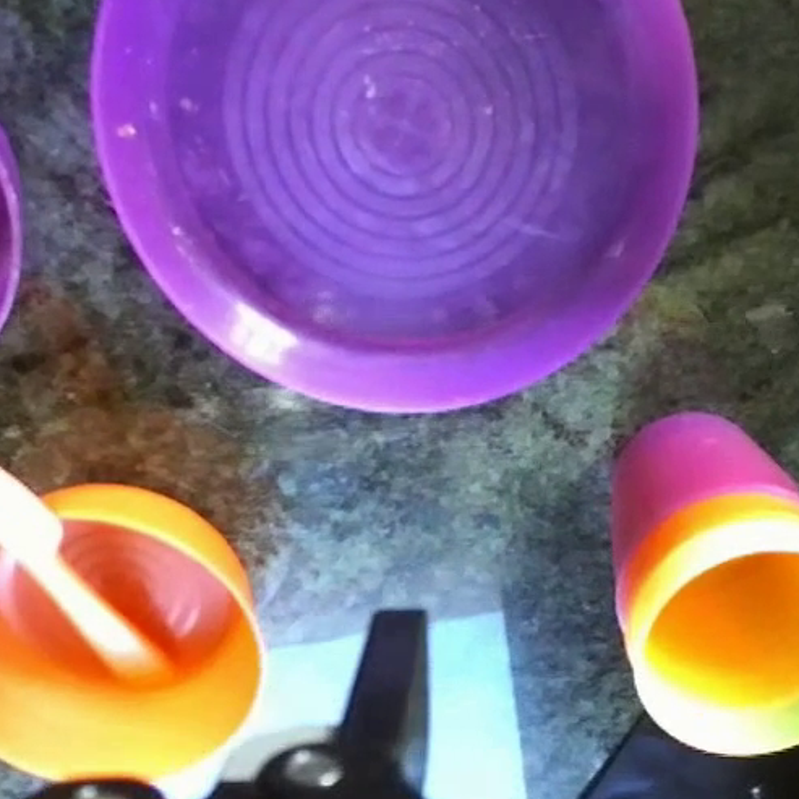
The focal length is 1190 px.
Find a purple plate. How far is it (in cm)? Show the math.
Pixel: (401, 109)
Opposite edges: (106, 176), (689, 176)
Span in pixels = 689 - 106 = 583 px
Real span ≈ 18.4 cm
Distance = focal length × real span / span in pixels = 1190 × 18.4 / 583 = 37.6 cm
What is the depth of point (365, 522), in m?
0.46
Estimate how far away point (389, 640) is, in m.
0.14
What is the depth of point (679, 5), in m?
0.36
